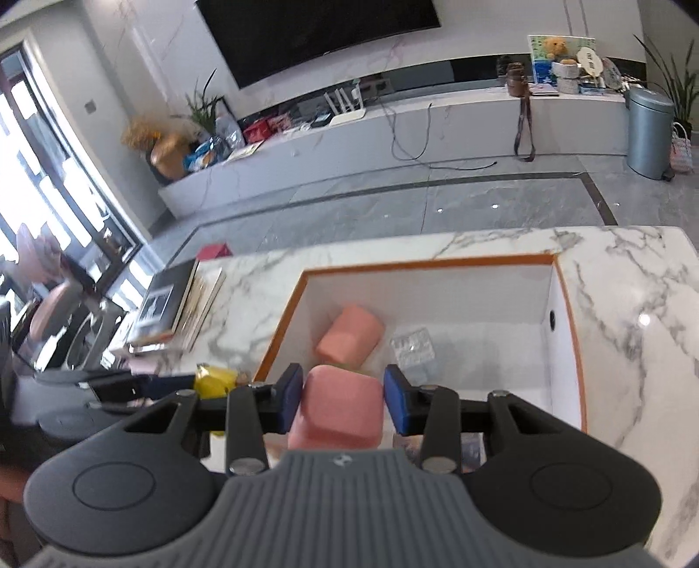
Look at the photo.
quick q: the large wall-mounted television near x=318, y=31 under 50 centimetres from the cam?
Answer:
No.
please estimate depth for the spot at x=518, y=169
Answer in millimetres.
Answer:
Depth: 1277 millimetres.
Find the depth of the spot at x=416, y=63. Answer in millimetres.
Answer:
Its depth is about 1355 millimetres.
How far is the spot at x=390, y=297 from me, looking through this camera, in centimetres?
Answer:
38.9 centimetres, roughly.
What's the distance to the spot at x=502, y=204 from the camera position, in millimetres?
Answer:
1159 millimetres, roughly.
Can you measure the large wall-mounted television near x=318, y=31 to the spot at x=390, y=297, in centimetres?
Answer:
159.1 centimetres
